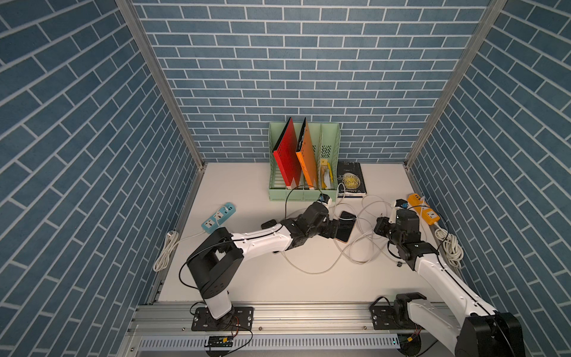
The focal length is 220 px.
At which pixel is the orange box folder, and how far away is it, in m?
(305, 153), 0.893 m
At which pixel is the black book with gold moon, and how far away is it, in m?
(349, 174), 1.151 m
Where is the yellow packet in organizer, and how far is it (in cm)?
(326, 175), 111.8 cm
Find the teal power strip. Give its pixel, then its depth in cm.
(210, 224), 95.5 cm
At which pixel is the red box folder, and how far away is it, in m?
(286, 154), 0.860 m
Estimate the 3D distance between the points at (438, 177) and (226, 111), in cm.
103.9
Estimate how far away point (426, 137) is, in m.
1.118
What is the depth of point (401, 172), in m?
1.215
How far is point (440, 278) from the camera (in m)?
0.514
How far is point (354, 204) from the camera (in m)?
1.065
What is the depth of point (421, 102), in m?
0.995
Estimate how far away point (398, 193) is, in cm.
110.7
